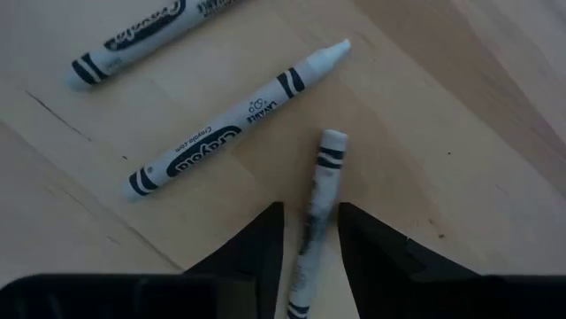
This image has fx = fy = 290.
> With respect to the image's vertical axis, is the white-tipped crayon at x=311, y=69 displaced down or up from the white crayon at x=179, y=17?
Down
> Toward which side of the frame must the white-tipped crayon at x=311, y=69 be moved to get to the white crayon at x=179, y=17? Say left or right.
Left
